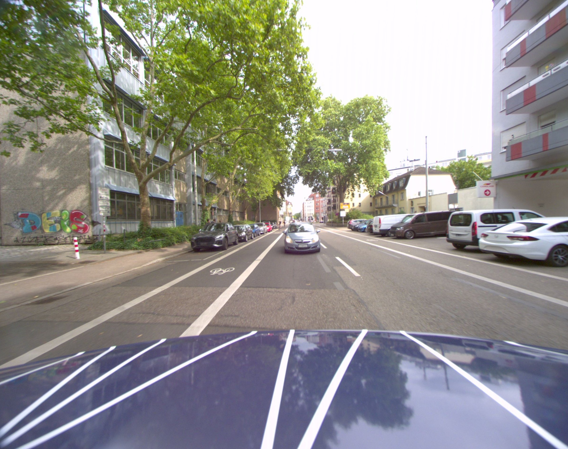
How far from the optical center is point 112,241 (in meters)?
13.6

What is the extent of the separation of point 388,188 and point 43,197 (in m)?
57.3

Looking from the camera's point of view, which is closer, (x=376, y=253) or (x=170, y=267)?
(x=170, y=267)

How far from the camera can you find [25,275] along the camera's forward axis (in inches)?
305

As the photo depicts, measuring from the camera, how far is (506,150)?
12375mm

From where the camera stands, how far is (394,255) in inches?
369

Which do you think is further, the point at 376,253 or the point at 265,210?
the point at 265,210

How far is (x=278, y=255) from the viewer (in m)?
10.6

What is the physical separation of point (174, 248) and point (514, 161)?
2163 cm

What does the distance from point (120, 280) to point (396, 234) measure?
53.3 ft

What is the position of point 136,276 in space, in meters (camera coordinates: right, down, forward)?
(-5.11, 1.82, 7.71)

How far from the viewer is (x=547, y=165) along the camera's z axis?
1148 centimetres

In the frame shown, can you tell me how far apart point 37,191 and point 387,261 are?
2152cm

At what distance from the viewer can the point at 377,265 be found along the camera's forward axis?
7396 millimetres

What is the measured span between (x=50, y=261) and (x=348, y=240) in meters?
17.0

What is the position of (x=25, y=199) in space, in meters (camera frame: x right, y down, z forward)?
(-16.97, -1.64, 14.84)

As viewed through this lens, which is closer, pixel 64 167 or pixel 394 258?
pixel 394 258

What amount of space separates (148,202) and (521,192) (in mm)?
25213

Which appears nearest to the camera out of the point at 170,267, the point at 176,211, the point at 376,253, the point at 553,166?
the point at 170,267

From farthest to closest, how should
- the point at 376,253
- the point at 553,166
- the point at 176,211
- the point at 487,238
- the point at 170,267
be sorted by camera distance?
the point at 176,211 > the point at 553,166 > the point at 376,253 > the point at 170,267 > the point at 487,238

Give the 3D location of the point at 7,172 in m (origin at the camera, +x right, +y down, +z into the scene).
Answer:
(-18.10, -3.38, 14.84)

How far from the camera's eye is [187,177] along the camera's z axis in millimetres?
27521

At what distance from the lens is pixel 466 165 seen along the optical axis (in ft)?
143
